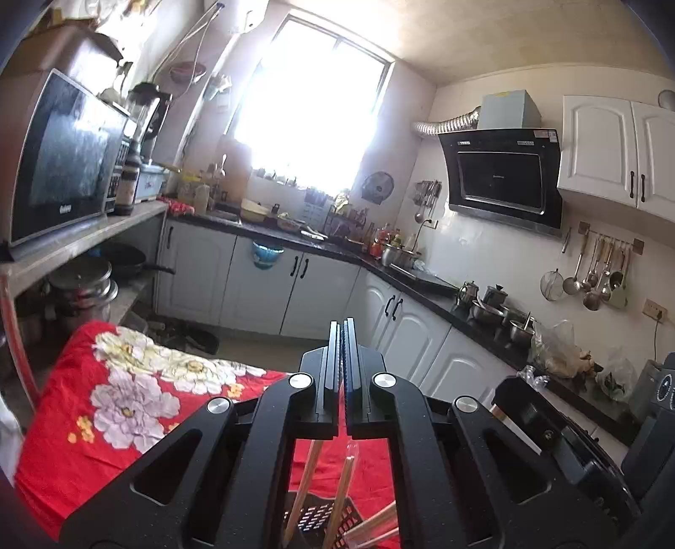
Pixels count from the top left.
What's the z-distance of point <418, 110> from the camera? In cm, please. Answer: 214.8 cm
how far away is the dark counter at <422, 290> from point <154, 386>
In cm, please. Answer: 122.4 cm
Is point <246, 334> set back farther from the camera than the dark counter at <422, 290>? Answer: yes
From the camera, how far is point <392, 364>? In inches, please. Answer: 51.1 in
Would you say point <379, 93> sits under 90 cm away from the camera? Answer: no
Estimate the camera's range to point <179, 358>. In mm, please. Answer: 451 mm
